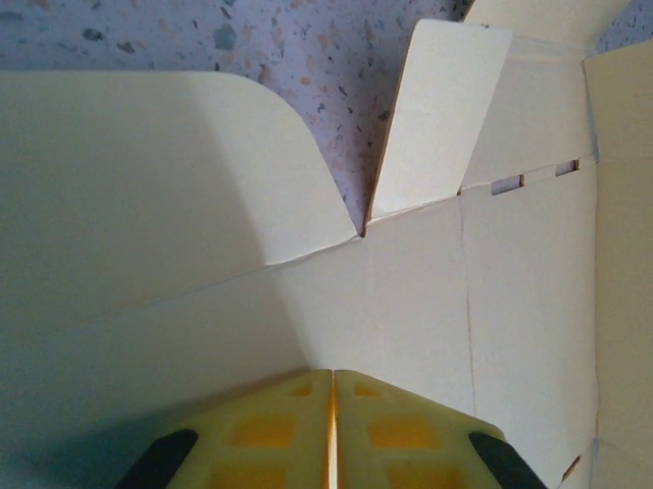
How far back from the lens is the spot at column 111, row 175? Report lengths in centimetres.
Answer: About 6.4 centimetres from the camera.
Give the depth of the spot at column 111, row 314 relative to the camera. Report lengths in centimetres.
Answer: 6.6 centimetres.
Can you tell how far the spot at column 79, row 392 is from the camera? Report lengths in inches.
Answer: Somewhere near 2.5 inches.
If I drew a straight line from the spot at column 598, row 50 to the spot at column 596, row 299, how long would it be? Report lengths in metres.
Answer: Around 0.110 metres.
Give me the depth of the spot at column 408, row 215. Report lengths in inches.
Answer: Roughly 4.2 inches from the viewpoint.
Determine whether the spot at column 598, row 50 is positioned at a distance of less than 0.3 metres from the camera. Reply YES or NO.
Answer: YES
